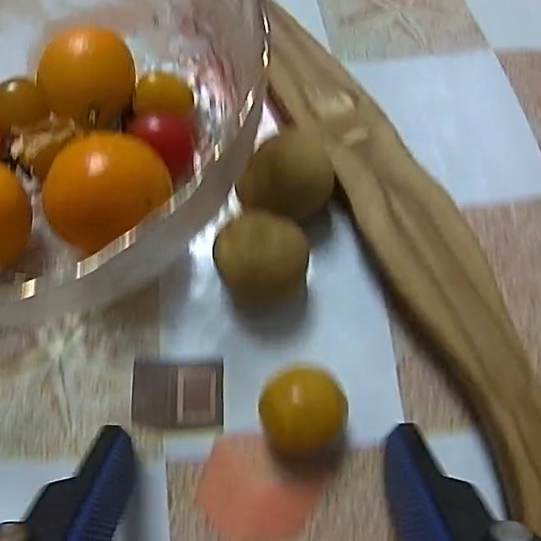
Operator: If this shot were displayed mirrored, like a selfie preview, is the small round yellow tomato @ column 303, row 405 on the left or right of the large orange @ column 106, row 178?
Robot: left
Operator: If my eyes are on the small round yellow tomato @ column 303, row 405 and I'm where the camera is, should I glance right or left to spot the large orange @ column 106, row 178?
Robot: left
